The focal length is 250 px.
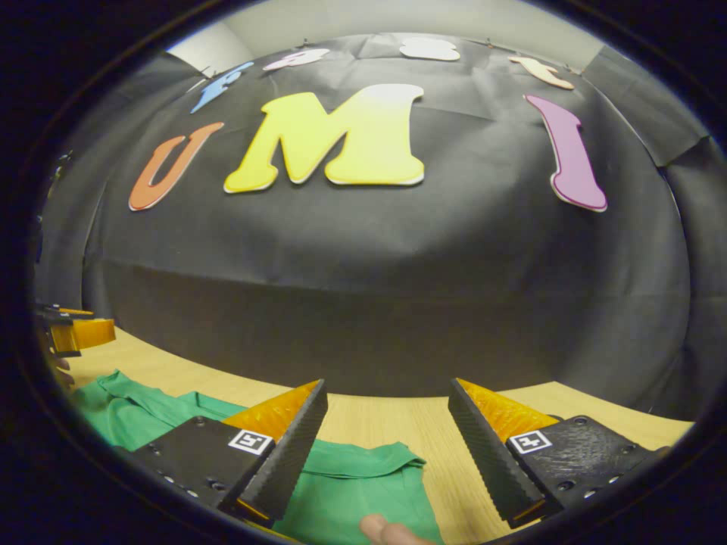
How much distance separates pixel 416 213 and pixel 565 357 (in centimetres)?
40.1

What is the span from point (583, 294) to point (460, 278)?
25.0 cm

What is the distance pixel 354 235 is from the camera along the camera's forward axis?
31.5 cm

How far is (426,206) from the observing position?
31.1 centimetres

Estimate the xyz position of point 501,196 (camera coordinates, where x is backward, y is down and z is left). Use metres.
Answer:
(-0.295, -0.129, -0.197)

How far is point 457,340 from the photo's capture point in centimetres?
31.1

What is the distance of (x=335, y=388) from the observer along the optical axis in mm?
332

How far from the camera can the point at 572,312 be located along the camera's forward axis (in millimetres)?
292

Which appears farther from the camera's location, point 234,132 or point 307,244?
point 234,132

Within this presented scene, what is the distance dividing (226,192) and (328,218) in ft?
0.69

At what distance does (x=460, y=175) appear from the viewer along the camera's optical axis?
0.31 metres

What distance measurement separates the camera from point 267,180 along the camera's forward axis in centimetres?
34.9

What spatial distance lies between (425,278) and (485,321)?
11.5 cm

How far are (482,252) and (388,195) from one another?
15.7 cm

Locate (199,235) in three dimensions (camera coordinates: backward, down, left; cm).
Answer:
(-34.2, -7.3, 28.4)

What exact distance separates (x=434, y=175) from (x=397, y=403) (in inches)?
15.41

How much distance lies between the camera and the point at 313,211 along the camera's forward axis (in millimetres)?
328

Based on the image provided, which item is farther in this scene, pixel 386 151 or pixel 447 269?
pixel 386 151

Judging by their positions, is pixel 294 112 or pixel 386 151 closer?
pixel 386 151

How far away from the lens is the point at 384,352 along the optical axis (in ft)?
1.04

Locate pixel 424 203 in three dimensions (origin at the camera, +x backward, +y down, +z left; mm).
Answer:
(-313, -109, -82)
